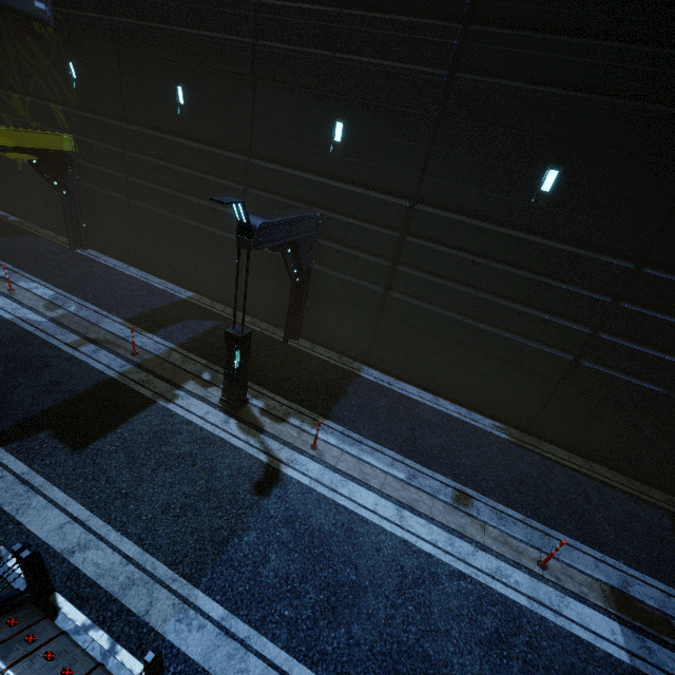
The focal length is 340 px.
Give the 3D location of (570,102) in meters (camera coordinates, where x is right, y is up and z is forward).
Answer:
(5.38, 5.43, 7.80)

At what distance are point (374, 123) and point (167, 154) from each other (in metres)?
8.19

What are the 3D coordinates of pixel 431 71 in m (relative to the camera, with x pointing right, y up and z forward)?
(2.41, 6.80, 8.62)

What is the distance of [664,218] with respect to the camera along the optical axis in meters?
8.05

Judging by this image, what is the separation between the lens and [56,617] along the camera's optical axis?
4.99 meters

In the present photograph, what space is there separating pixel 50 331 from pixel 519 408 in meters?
15.5

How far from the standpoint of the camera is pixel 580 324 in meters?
9.59

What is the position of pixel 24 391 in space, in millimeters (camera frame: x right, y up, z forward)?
(-7934, -1378, 8562)

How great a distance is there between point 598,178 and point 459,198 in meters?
3.22

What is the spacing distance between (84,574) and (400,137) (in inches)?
476

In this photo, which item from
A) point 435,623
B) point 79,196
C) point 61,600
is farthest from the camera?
point 79,196

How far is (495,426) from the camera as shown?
11.3 m

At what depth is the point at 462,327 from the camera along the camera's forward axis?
35.4 feet

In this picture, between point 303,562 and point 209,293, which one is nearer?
point 303,562

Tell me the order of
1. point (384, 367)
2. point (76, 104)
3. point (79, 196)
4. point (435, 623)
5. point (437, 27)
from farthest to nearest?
1. point (79, 196)
2. point (76, 104)
3. point (384, 367)
4. point (437, 27)
5. point (435, 623)

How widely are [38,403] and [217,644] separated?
7.09 metres

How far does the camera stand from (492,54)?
8023 millimetres

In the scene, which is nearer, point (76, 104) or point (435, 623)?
point (435, 623)

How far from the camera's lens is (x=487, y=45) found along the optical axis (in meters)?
8.00

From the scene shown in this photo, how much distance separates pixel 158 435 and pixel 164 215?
388 inches

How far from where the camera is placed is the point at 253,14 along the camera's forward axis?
9.82m

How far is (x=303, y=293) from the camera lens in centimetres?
1240

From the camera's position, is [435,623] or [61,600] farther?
[435,623]
